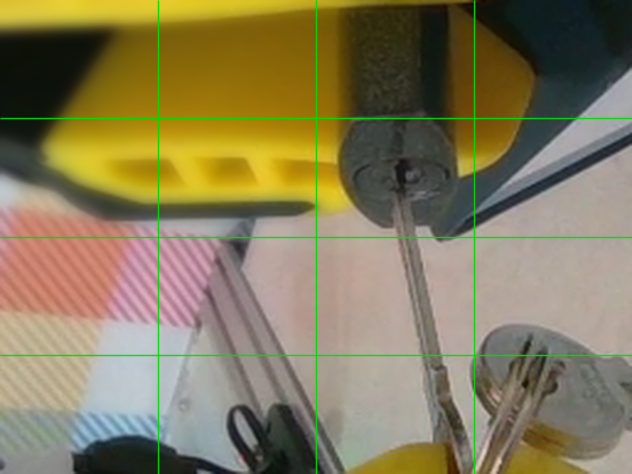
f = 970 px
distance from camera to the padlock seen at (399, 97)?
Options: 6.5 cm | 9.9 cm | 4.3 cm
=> 9.9 cm
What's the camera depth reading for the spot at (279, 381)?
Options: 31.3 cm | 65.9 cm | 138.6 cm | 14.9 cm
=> 65.9 cm
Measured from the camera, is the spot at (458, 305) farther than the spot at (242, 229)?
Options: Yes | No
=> No
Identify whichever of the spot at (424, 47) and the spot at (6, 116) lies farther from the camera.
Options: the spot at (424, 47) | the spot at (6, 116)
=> the spot at (6, 116)
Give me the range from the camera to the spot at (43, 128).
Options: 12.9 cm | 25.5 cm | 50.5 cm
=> 12.9 cm
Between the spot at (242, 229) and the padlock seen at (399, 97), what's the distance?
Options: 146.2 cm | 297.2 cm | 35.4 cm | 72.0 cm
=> 72.0 cm
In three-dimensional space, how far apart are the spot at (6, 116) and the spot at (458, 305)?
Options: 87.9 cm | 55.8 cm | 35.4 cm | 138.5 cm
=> 35.4 cm
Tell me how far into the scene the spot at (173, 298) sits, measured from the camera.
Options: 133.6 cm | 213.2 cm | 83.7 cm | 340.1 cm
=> 83.7 cm
